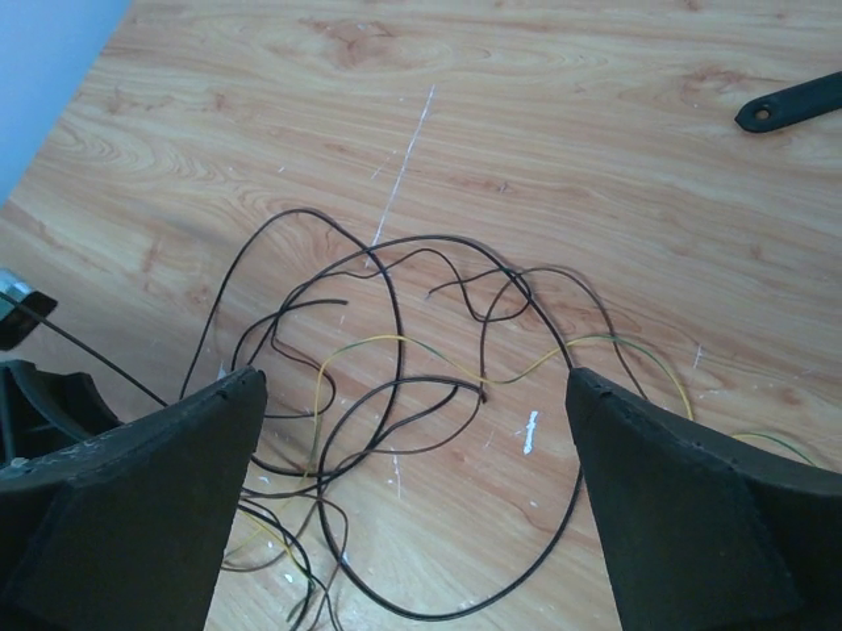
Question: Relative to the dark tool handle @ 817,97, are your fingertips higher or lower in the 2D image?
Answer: In the 2D image, the fingertips appear lower than the dark tool handle @ 817,97.

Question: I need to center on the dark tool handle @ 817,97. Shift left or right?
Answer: It's right for the dark tool handle @ 817,97.

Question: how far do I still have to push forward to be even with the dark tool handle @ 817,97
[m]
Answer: Estimated 0.208 m.

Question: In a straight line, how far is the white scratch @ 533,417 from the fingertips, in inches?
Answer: 7.2 in away.

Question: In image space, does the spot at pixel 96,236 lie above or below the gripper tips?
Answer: In the image, the spot at pixel 96,236 is above the gripper tips.

